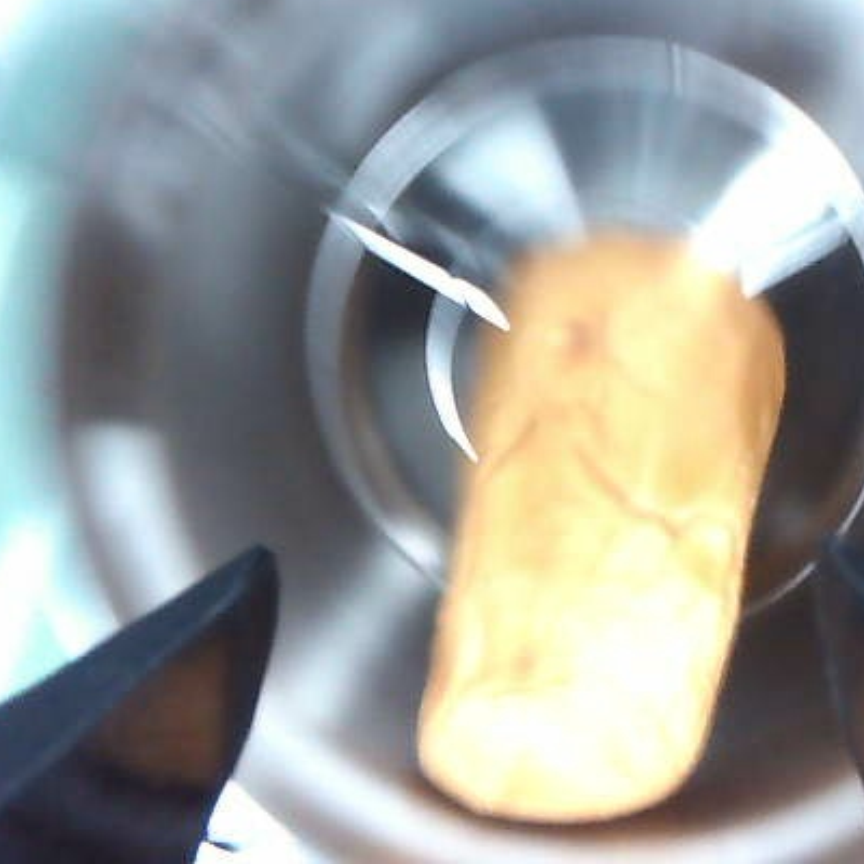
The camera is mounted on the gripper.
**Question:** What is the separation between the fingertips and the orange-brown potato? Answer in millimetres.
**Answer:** 20 millimetres

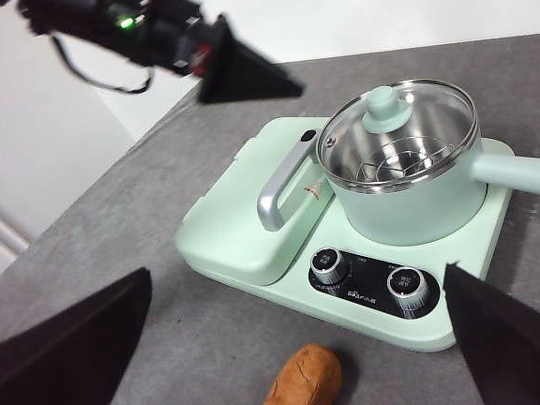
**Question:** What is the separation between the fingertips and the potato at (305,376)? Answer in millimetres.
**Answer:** 292 millimetres

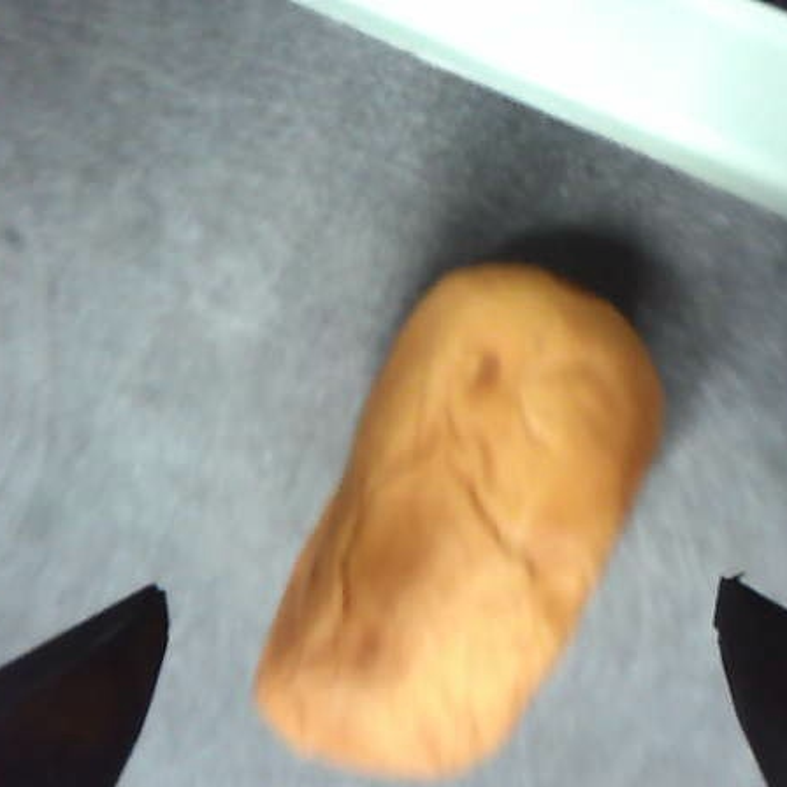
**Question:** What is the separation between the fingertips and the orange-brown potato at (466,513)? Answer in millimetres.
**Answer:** 17 millimetres

